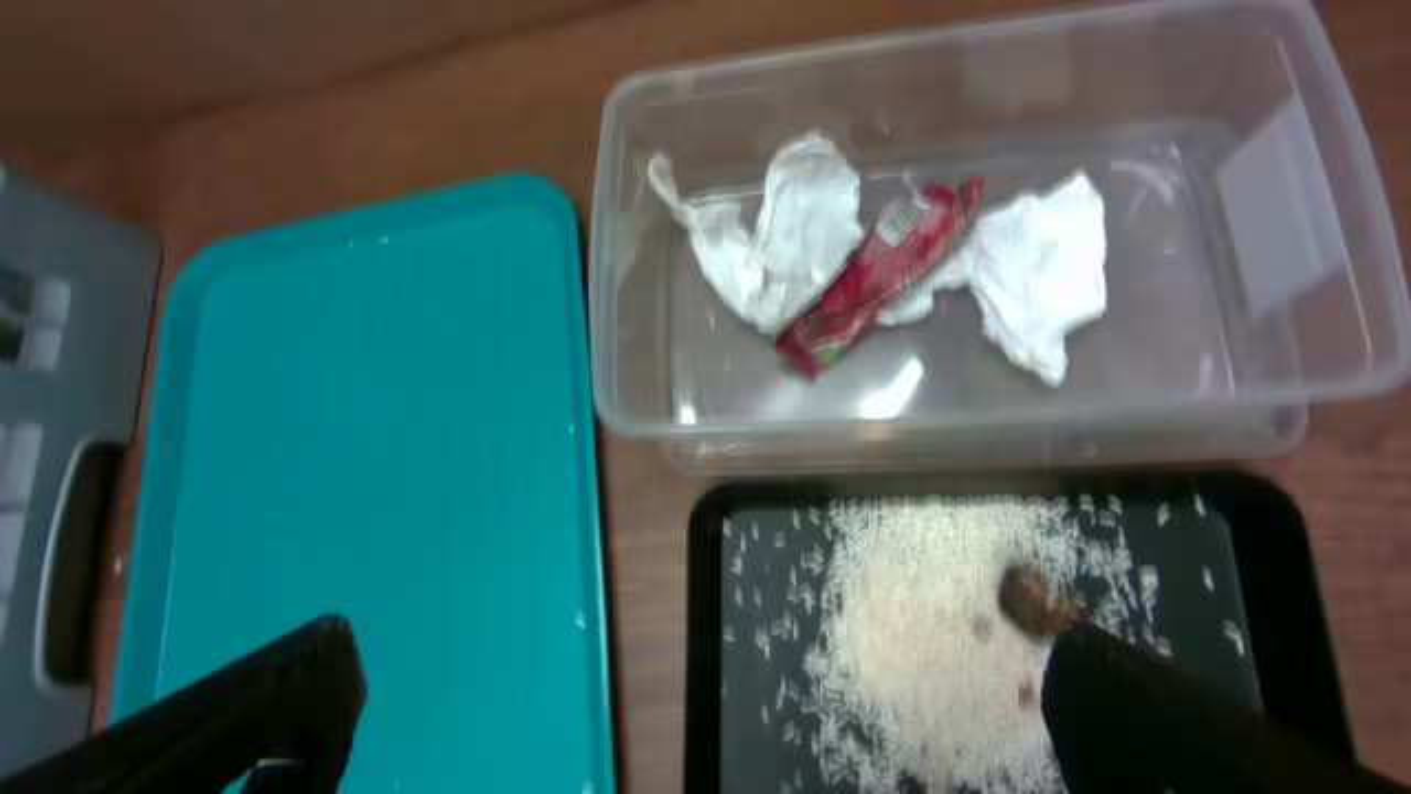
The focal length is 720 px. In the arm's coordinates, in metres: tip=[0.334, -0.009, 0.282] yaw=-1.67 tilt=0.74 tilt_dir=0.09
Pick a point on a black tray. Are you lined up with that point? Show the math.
Black tray: at (1257, 552)
Where the gripper would land if it went straight down: (800, 623)
Error right in the picture: about 0.211 m
Error up in the picture: about 0.031 m
Picture right, in the arm's axes = (cos(yaw), sin(yaw)) = (cos(-1.67), sin(-1.67)) = (-0.099, -0.995)
Picture up, in the arm's axes = (-sin(yaw), cos(yaw)) = (0.995, -0.099)
Move = error right * picture right + error up * picture up = 0.211 * (-0.099, -0.995) + 0.031 * (0.995, -0.099) = (0.010, -0.213) m
New position = tip + move = (0.334, -0.009) + (0.010, -0.213) = (0.344, -0.222) m
Distance to move = sqrt(0.010^2 + (-0.213)^2) = 0.213 m
Lined up (within 0.02 m)? 0.213 >= 0.02, so no
